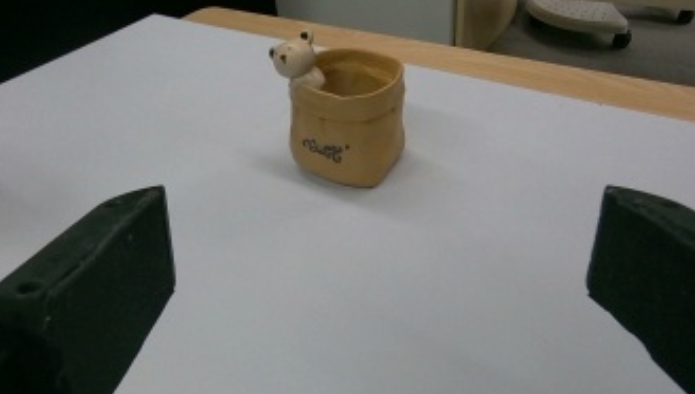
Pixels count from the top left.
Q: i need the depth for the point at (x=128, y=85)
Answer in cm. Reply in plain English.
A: About 49.4 centimeters.
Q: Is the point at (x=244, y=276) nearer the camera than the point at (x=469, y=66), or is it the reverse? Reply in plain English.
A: The point at (x=244, y=276) sits closer.
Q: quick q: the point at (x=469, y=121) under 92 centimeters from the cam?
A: yes
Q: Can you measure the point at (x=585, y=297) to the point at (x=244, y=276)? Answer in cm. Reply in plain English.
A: That's roughly 19.2 centimeters.
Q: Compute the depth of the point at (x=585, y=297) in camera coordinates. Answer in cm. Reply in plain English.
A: Its depth is about 24.8 centimeters.
